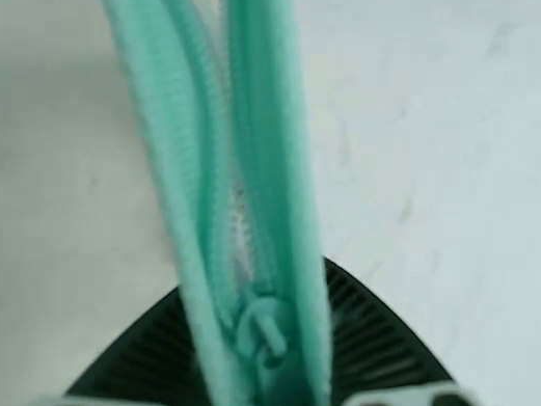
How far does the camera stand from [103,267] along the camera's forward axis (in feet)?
0.809

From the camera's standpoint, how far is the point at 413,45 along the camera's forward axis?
0.245 metres

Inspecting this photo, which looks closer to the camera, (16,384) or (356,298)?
(356,298)

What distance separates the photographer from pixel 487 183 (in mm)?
254

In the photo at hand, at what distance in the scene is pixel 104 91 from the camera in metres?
0.240

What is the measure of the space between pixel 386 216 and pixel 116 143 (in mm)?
146

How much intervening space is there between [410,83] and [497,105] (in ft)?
0.167

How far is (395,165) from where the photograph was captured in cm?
25.1

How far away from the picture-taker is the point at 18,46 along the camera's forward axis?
0.236 m

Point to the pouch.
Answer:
[263,111]

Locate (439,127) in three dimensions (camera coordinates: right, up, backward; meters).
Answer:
(0.092, 0.041, -0.250)

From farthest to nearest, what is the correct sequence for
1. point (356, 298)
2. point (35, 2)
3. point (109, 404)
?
point (35, 2)
point (356, 298)
point (109, 404)

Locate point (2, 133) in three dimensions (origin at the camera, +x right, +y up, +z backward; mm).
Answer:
(-130, 34, -239)

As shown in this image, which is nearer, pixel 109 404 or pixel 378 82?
pixel 109 404

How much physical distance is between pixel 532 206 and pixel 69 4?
26.5 cm

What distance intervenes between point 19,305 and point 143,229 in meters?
0.072

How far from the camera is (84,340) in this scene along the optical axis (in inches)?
9.80

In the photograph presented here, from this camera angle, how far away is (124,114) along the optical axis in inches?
9.49
